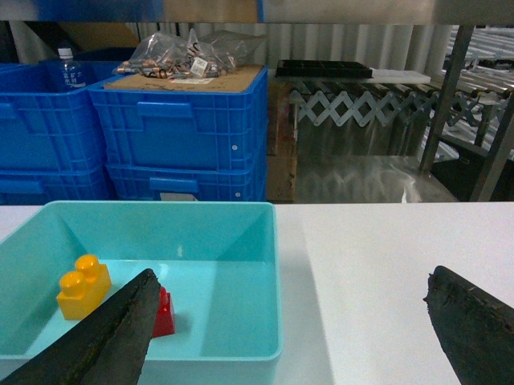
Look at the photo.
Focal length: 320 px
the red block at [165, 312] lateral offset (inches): left by 4.5
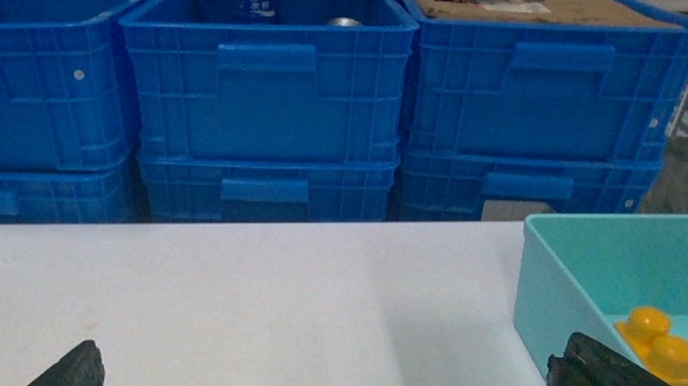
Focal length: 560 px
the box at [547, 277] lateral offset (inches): right by 7.2
